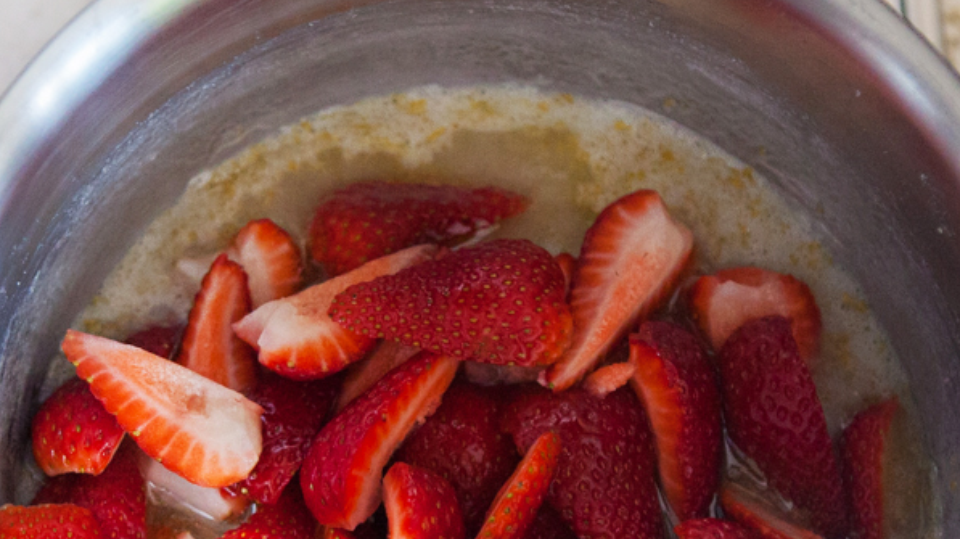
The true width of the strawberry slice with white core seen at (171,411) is 0.7in.
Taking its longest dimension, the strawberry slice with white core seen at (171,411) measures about 1.6in.
